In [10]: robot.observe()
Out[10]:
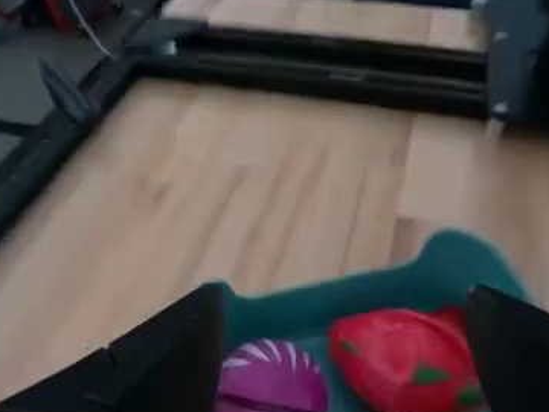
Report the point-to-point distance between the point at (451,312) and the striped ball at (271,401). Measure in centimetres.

9.7 centimeters

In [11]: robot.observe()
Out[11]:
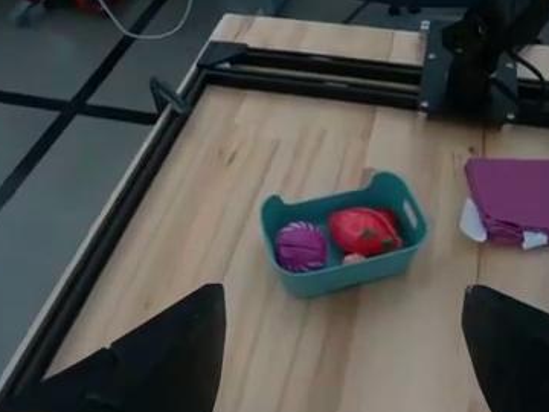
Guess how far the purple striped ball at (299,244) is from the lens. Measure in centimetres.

48.0 centimeters

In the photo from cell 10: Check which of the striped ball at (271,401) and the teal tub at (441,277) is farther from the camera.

the teal tub

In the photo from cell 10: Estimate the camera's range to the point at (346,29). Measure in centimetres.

49.1 centimeters

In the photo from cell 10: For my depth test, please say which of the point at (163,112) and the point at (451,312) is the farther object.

the point at (163,112)

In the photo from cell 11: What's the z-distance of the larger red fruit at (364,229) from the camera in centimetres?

48.4 centimeters

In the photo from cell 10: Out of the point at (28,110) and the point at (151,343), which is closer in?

the point at (151,343)

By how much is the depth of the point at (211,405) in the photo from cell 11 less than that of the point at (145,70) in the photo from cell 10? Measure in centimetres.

35.7 centimeters

